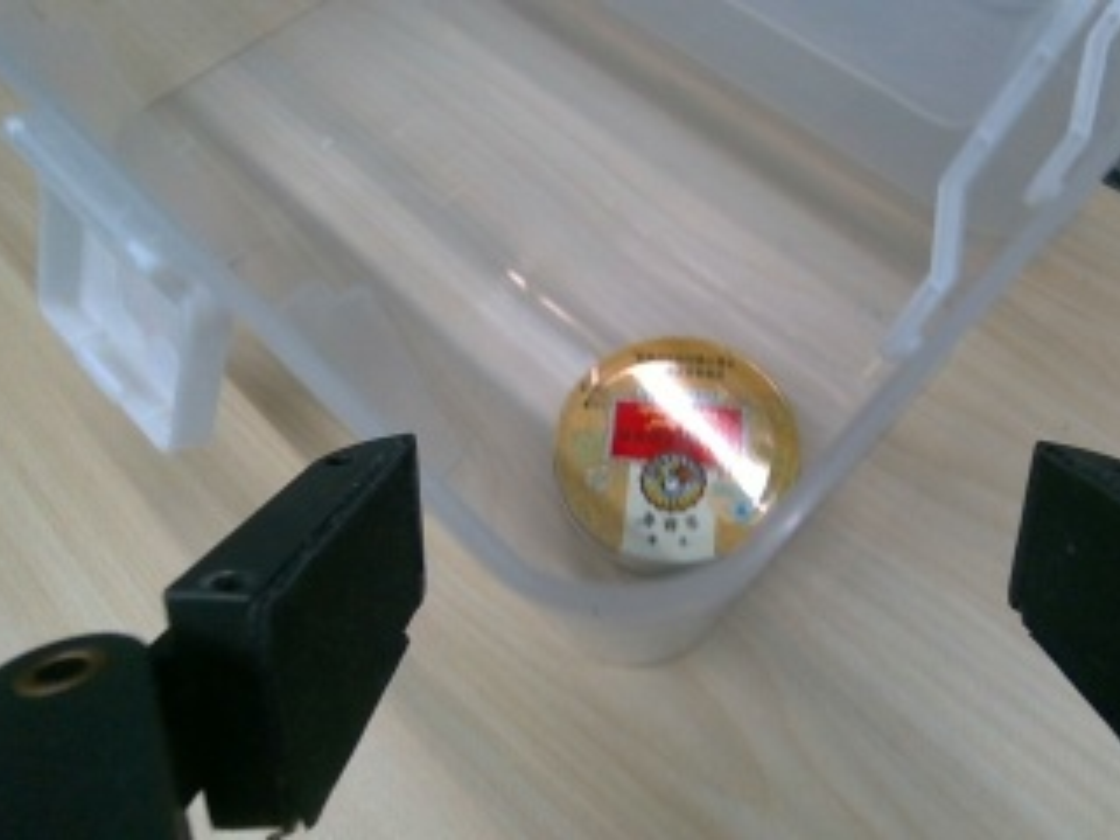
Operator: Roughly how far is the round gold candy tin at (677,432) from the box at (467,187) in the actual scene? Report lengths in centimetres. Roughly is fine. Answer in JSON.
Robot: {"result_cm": 14}
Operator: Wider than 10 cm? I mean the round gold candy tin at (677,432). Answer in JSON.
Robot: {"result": false}
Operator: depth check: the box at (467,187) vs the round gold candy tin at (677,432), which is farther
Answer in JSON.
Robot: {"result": "box"}
